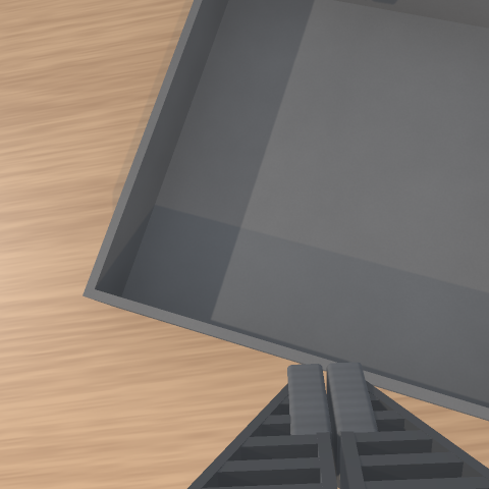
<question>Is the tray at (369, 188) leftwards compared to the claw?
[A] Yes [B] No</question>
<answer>B</answer>
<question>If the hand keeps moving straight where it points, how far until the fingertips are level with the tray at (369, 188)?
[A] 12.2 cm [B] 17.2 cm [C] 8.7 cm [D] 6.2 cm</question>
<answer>A</answer>
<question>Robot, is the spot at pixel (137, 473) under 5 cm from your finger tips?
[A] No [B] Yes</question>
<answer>A</answer>
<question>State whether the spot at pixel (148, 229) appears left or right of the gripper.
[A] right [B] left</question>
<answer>B</answer>
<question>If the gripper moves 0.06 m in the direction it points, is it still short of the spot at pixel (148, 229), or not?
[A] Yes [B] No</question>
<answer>A</answer>
